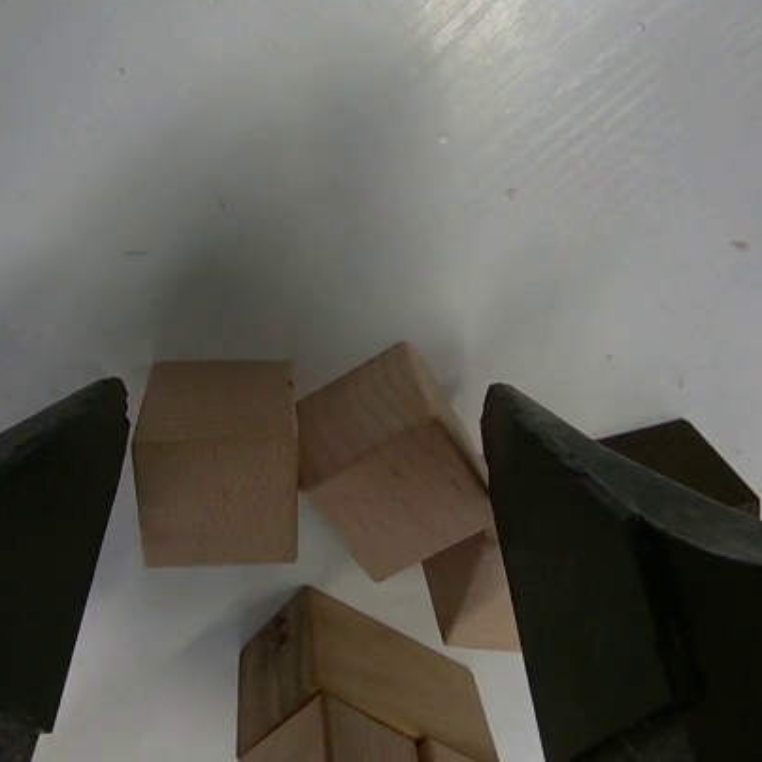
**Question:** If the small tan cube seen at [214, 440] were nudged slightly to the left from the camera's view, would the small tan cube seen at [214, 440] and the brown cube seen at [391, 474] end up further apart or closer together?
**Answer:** further apart

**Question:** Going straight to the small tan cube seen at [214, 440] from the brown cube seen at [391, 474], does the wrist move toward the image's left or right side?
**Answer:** left

